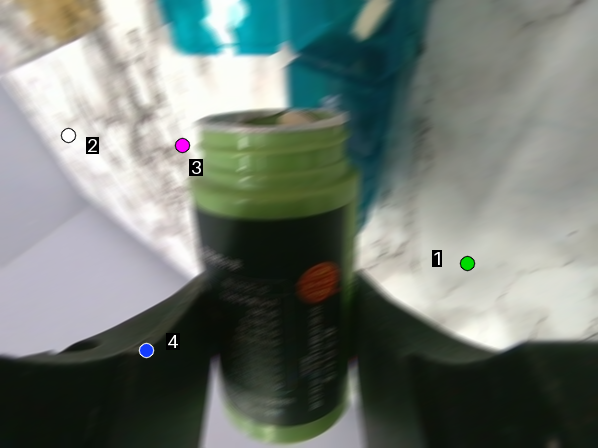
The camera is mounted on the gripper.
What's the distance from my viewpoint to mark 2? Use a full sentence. From the viewpoint of this photo, mark 2 is 46 cm away.
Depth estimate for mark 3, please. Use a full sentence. Mark 3 appears at a camera distance of 28 cm.
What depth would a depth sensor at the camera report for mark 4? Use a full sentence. Mark 4 sits 7 cm from the camera.
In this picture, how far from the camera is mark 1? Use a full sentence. The distance from the camera to mark 1 comes out to 18 cm.
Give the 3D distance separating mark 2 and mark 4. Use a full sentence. The vector from mark 2 to mark 4 has a length of 50 cm.
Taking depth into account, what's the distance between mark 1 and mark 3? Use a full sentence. In the real scene, mark 1 and mark 3 are separated by 22 cm, point to point.
